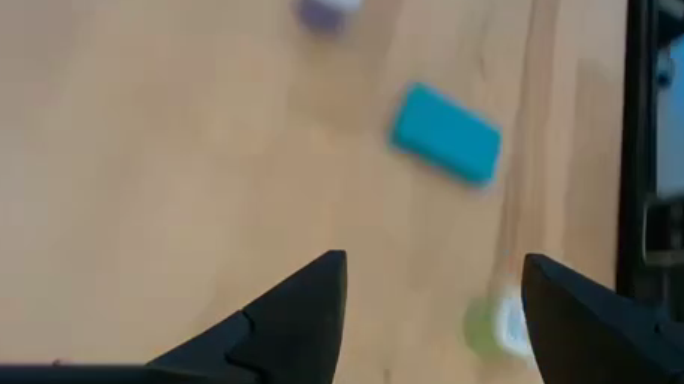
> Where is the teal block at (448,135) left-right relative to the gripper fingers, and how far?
2.4 centimeters to the right
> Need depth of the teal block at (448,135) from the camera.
About 28.2 centimeters
